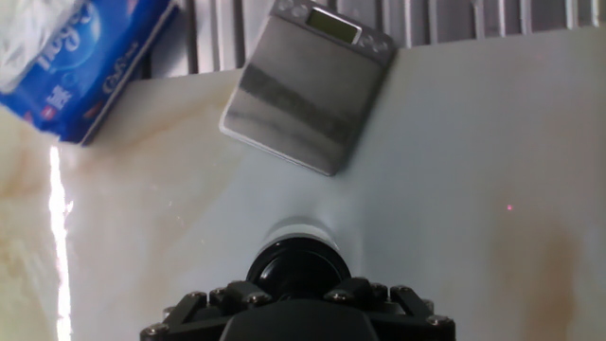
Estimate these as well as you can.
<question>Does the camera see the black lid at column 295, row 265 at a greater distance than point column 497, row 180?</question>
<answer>no</answer>
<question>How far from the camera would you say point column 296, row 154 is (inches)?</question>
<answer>around 13.5 inches</answer>
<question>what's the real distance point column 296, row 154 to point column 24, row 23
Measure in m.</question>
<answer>around 0.218 meters</answer>
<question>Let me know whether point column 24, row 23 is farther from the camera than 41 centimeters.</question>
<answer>no</answer>
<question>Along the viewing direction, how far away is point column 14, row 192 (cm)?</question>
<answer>around 35.5 centimeters</answer>
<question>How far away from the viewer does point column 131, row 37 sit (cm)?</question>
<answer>around 32.3 centimeters</answer>
